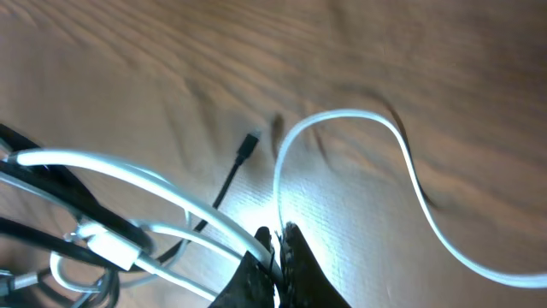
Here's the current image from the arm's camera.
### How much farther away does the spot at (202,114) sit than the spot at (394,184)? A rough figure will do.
The spot at (202,114) is more remote from the camera than the spot at (394,184) by 58 mm.

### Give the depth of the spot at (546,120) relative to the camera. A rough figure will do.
In this image, the depth of the spot at (546,120) is roughly 170 mm.

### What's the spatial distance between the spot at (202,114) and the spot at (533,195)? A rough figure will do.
distance from the spot at (202,114) to the spot at (533,195) is roughly 256 mm

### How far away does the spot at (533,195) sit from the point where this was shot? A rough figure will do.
Measured from the camera, the spot at (533,195) is 175 mm away.

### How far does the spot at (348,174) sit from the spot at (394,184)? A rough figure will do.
Going straight from the spot at (394,184) to the spot at (348,174) covers 34 mm.

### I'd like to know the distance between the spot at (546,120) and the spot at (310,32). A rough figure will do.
Measured in 3D, the distance from the spot at (546,120) to the spot at (310,32) is 165 mm.

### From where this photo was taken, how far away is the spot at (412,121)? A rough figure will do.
The depth of the spot at (412,121) is 198 mm.

